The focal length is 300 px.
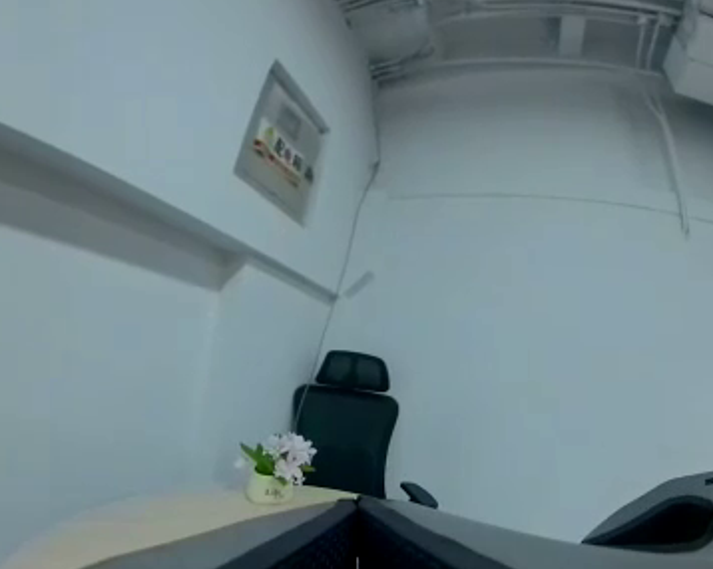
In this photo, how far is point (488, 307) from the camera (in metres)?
1.403

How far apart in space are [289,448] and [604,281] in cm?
153.9

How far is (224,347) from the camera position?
992 mm

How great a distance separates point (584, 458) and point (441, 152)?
5.822ft

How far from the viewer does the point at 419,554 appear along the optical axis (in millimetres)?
58

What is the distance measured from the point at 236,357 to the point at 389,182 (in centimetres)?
133.7

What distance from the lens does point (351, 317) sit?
1.632m

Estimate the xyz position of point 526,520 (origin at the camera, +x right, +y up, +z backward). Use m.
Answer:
(0.814, -1.043, -1.013)

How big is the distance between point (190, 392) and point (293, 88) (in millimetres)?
1296

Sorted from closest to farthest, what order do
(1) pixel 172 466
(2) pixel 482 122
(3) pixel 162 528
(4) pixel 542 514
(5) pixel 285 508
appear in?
(3) pixel 162 528, (5) pixel 285 508, (1) pixel 172 466, (4) pixel 542 514, (2) pixel 482 122

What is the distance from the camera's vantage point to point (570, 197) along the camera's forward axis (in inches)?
55.63

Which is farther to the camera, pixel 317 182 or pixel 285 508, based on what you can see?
pixel 317 182

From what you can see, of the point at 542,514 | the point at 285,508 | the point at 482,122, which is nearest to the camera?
the point at 285,508

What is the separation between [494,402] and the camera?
125.1 centimetres

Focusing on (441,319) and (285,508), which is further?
(441,319)

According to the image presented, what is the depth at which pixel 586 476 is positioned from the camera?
3.245 feet

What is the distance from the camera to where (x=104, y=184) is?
0.615m

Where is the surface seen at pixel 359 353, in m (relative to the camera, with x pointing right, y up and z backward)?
(0.016, -0.334, -1.443)

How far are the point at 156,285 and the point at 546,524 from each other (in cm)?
186.2

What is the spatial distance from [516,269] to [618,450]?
982mm

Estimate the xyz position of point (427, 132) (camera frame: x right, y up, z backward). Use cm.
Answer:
(43.2, 95.3, -182.3)

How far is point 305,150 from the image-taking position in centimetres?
135.7
